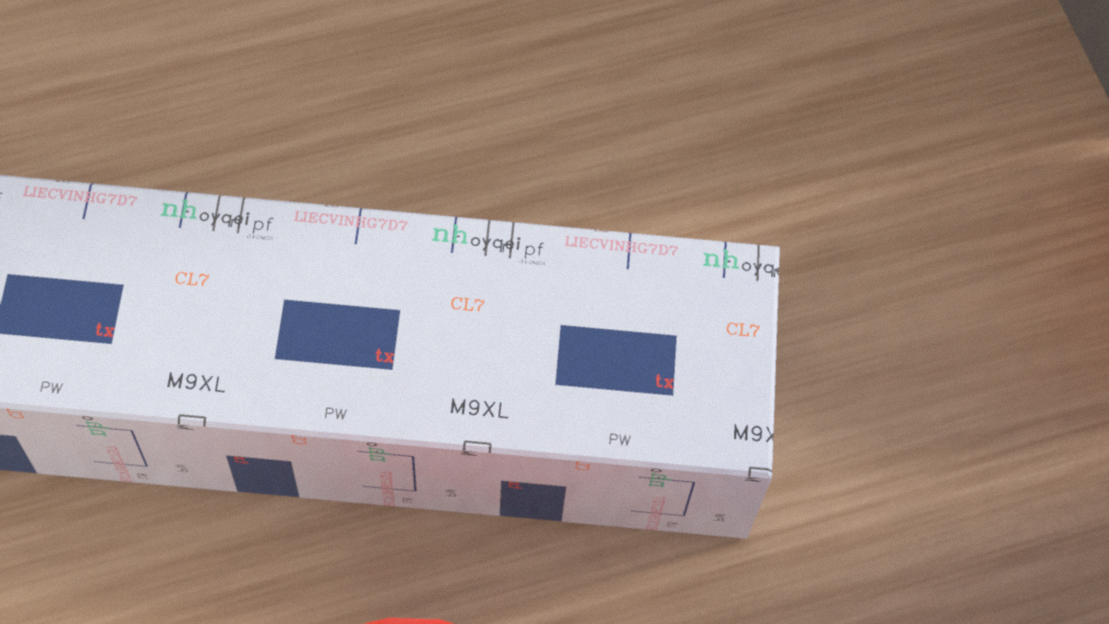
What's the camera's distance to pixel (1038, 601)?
36.3 cm

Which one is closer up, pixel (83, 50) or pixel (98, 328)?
pixel (98, 328)

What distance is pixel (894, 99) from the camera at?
41.1 cm

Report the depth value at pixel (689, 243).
35.4 cm

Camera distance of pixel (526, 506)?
35.9 cm

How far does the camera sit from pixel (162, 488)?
36.5 cm

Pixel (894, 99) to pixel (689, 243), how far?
8.2 cm

